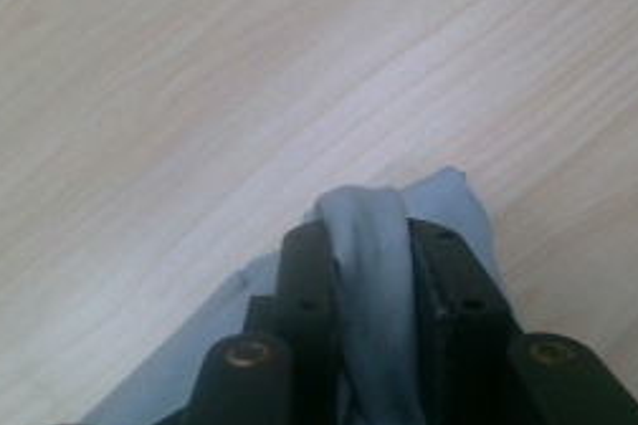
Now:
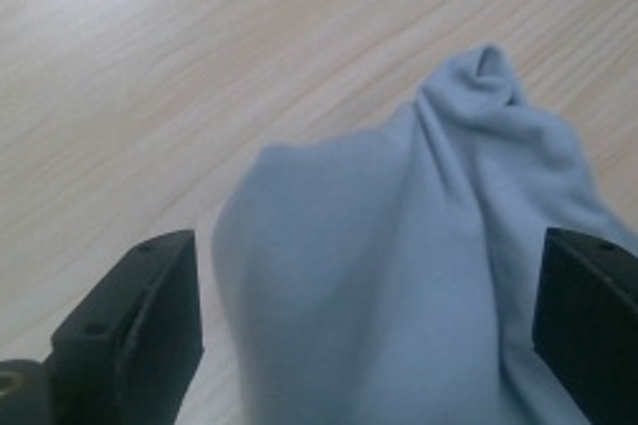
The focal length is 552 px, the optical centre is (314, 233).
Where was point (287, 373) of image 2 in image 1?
hidden
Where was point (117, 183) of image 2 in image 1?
[130, 217]
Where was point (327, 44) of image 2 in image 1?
[340, 58]
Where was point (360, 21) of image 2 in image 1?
[378, 27]
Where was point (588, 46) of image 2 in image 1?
out of view
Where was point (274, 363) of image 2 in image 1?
hidden
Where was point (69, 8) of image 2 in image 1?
[78, 19]
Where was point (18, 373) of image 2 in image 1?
on the gripper
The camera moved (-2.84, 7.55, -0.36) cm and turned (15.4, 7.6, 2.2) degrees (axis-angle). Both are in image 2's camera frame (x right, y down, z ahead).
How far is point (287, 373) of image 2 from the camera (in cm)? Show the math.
In image 1: hidden, so can't triangulate
Depth ≈ 18.7 cm
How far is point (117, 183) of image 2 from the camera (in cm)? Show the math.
In image 1: (130, 217)
Lens distortion: small
Corrected for the turn = (130, 217) rotated by (-15.4, -7.6, -2.2) degrees = (39, 381)
Disparity in y = 381 - 183 = 198 px
Pixels from centre = 381 - 233 = 148 px
Depth = (focal length · move down - pixels from centre · move ahead) / disparity = (552 · 7.55 - 148 · (-0.36)) / 198 = (4167.6 - (-53.28)) / 198 = 4220.88 / 198 = 21.3 cm
